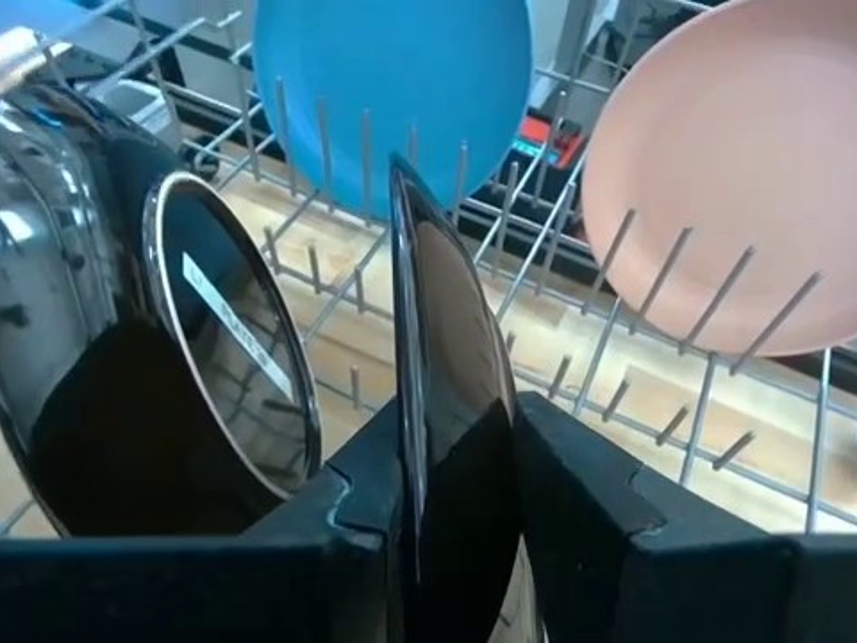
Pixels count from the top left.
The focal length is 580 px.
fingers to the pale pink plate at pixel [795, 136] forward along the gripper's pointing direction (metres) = 0.227
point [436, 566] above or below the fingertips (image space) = below
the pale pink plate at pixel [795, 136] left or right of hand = right
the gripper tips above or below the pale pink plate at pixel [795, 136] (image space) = below
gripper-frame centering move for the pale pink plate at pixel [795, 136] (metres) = right by 0.185 / up by 0.038
